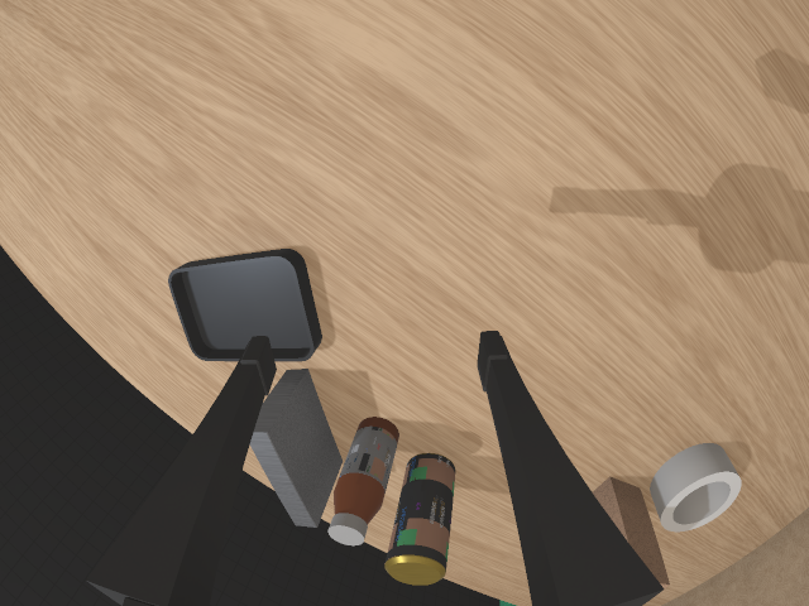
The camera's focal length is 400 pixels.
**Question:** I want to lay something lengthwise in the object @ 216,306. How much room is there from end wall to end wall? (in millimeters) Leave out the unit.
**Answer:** 136

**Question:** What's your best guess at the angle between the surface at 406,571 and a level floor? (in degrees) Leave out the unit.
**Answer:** 0

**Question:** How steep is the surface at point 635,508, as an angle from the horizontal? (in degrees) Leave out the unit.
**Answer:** 90

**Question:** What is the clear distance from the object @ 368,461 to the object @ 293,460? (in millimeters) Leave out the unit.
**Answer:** 30

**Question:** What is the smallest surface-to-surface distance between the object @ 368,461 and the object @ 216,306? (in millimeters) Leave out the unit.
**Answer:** 90

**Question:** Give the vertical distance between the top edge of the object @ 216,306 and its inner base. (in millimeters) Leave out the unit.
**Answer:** 19

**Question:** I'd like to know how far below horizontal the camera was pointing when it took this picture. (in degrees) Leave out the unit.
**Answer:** 65

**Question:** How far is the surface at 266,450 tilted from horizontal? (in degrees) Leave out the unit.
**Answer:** 1

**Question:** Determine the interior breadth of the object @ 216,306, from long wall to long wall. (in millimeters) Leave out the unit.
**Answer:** 92

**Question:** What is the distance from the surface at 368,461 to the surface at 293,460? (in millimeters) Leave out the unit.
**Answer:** 66

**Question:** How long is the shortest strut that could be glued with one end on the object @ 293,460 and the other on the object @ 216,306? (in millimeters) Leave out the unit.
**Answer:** 21

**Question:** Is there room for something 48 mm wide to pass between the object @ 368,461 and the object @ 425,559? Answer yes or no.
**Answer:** no

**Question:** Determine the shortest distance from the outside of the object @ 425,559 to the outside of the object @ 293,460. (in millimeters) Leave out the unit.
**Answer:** 73

